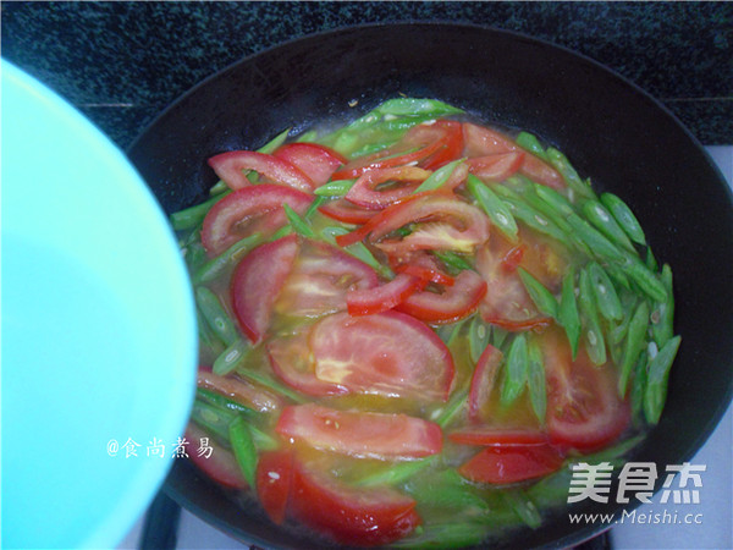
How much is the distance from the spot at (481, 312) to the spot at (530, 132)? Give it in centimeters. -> 11.2 cm
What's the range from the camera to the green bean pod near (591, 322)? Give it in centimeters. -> 41.3 cm
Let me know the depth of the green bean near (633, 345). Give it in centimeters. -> 41.1 cm
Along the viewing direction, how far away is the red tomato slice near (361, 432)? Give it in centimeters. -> 38.5 cm
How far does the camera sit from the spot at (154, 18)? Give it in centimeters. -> 42.3 cm
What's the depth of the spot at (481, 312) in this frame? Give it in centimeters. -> 41.2 cm
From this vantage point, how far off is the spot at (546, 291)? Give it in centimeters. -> 41.5 cm
